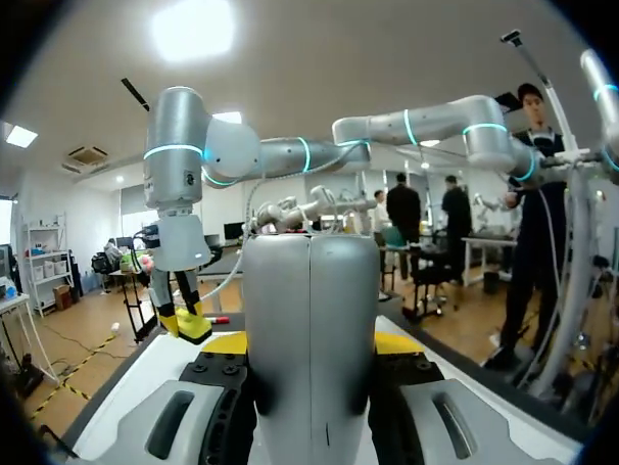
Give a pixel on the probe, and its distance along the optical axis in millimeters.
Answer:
[312,335], 65 millimeters

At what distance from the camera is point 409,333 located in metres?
0.402

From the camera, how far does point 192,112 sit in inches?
10.16

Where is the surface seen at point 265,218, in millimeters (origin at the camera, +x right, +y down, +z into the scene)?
(-317, -103, 1523)

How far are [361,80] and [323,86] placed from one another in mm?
451

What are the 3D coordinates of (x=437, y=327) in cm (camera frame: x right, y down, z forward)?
(124.2, 91.5, 168.7)

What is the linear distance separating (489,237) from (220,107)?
409.4 centimetres

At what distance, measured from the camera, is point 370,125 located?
0.531 metres

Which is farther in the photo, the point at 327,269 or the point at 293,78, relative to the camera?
the point at 293,78

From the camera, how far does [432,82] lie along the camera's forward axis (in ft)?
5.886

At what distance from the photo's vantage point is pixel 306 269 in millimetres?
67

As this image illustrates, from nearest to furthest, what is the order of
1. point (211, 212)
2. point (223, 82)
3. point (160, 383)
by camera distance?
point (160, 383) → point (223, 82) → point (211, 212)

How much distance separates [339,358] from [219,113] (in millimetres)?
3176

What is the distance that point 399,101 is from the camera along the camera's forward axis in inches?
93.86

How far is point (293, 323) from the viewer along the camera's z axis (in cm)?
6.6

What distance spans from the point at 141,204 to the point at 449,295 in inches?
241.56

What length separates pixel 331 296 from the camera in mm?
66

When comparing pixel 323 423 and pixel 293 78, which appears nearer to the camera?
pixel 323 423
